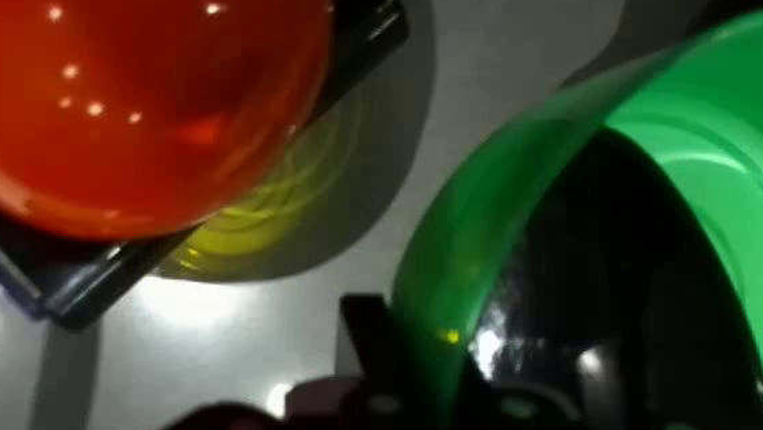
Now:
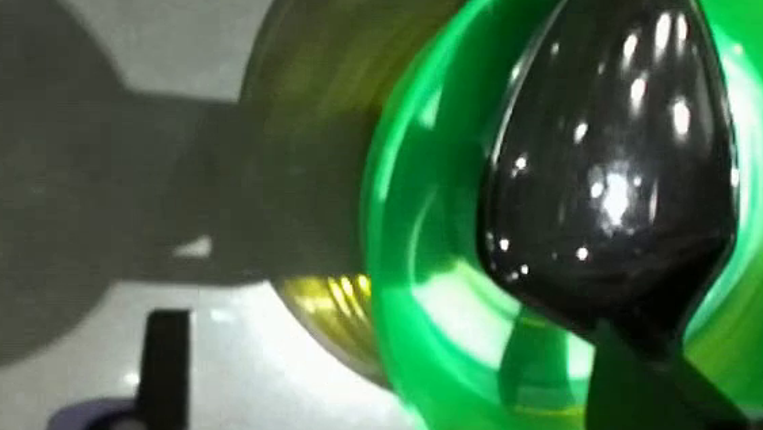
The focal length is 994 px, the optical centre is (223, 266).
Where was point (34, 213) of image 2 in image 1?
out of view
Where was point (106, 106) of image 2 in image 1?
out of view
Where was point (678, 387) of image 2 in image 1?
on the gripper
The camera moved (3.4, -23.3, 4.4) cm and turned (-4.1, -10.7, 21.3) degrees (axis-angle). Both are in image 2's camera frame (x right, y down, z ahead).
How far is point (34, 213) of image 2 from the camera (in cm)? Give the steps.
Match in image 1: out of view, so can't triangulate
Depth by eye ≈ 20.5 cm
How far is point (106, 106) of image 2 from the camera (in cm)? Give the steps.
Match in image 1: out of view, so can't triangulate
Depth by eye ≈ 20.3 cm
